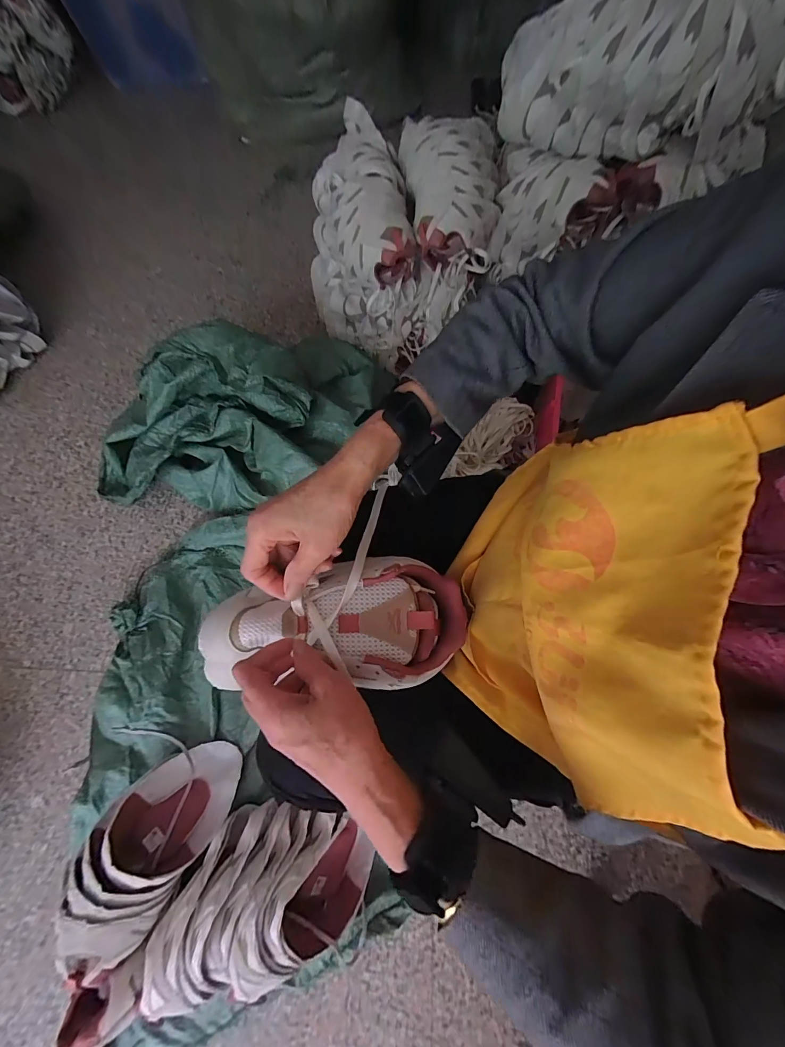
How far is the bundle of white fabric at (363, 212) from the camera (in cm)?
76.3
